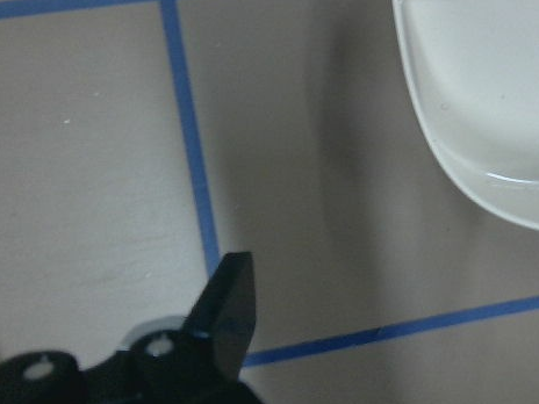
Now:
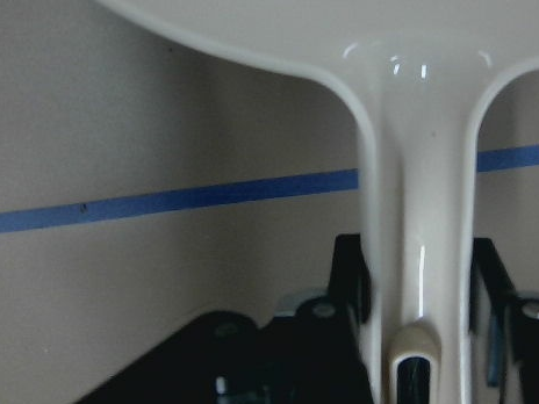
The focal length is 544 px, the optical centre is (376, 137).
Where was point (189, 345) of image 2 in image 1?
on the gripper
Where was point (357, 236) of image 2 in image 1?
moved
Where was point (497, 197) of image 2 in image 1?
out of view
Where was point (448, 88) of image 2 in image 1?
out of view
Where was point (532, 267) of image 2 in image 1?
out of view
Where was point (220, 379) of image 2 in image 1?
on the gripper
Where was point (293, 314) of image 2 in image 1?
on the gripper
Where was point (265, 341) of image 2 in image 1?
on the gripper
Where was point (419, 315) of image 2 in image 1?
out of view
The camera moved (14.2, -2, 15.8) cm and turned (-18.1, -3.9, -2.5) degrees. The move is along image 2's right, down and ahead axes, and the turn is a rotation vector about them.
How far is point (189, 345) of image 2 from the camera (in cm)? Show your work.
In image 1: it moves with the camera, so can't triangulate
Estimated depth ≈ 9.8 cm
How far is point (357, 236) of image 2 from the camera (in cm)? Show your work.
In image 1: it moved, so can't triangulate
Estimated depth ≈ 15.3 cm
